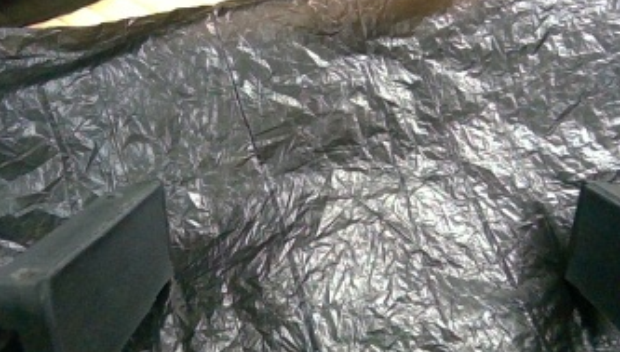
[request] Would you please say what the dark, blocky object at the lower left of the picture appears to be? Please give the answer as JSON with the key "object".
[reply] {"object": "gripper jaw"}
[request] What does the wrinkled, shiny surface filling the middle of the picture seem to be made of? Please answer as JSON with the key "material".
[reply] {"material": "thin plastic film"}
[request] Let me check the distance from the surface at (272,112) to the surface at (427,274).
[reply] 58 millimetres
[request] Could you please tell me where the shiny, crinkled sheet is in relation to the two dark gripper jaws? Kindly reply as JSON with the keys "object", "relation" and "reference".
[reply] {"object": "shiny crinkled sheet", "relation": "between and behind", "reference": "two dark gripper jaws"}
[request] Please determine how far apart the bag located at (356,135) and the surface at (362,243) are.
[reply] 29 millimetres
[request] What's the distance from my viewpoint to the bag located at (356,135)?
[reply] 107 millimetres
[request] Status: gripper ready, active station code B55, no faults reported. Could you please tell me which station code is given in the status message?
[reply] Station code B55
